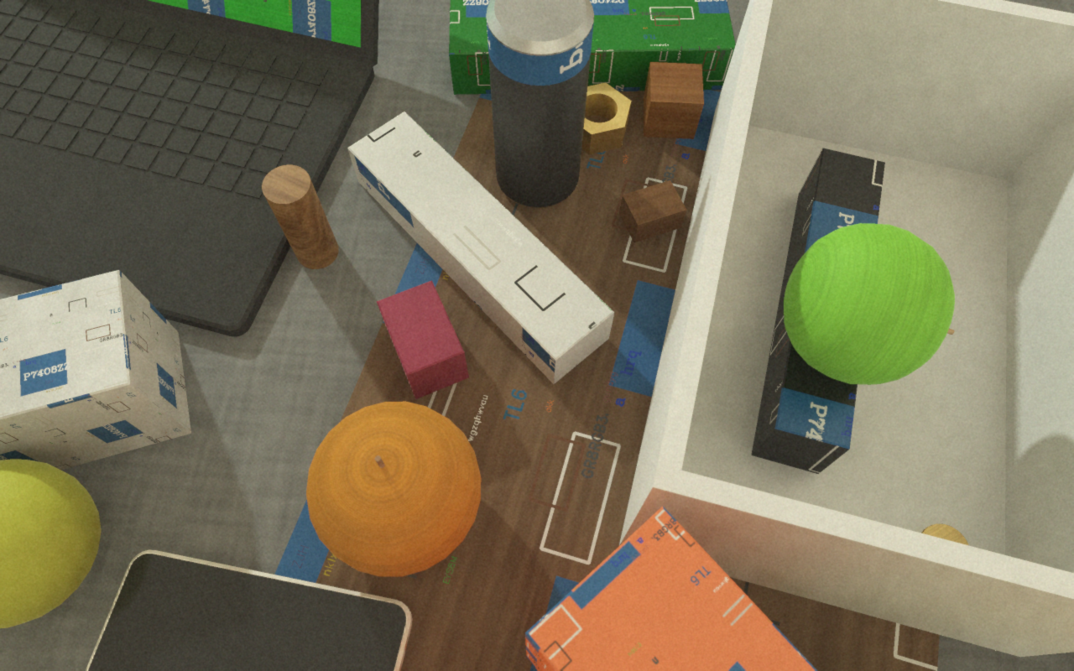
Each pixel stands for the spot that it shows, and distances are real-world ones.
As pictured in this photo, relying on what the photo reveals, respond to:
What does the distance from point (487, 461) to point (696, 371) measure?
150 mm

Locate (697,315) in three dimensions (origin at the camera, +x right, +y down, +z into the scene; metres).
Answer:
(0.066, -0.008, 0.318)

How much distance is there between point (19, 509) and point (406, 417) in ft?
0.564

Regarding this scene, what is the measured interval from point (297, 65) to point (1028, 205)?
470 millimetres

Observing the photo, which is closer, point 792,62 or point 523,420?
point 523,420

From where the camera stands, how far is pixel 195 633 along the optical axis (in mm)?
367

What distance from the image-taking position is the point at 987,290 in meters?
0.458

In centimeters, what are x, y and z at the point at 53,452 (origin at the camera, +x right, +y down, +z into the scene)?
(-24.5, 5.9, 38.9)

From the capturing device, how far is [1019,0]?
22.40 inches

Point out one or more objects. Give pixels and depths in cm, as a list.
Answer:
- block (424, 339): 40.4 cm
- nut (608, 109): 50.8 cm

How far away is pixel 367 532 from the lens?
0.330 meters

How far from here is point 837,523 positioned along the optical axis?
281 millimetres

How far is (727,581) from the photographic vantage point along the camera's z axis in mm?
253

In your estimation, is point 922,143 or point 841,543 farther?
point 922,143

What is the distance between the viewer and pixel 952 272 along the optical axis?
1.521 ft

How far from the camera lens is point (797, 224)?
461 millimetres

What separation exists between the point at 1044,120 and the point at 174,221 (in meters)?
0.517

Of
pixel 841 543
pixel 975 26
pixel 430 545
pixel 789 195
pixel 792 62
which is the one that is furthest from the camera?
pixel 789 195
